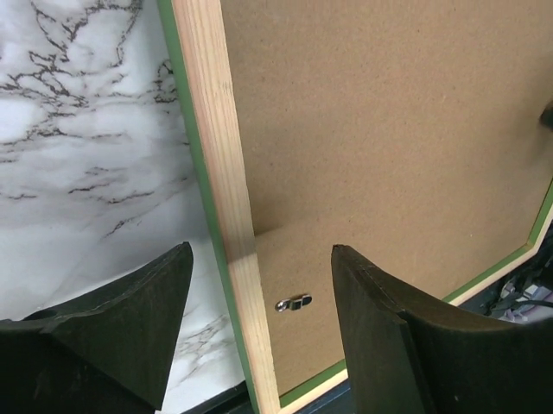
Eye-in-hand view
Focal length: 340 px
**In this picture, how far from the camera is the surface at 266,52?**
125 mm

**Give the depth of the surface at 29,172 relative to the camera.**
114 mm

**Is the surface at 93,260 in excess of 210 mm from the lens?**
No

